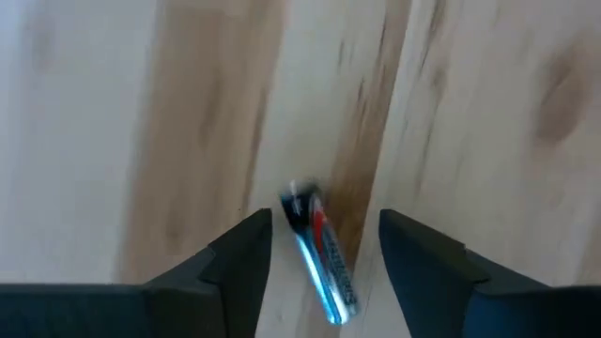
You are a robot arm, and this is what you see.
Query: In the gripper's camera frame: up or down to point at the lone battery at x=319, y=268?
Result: Down, in its own frame.
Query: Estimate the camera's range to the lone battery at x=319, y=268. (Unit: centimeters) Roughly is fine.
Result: Depth: 10 centimeters.
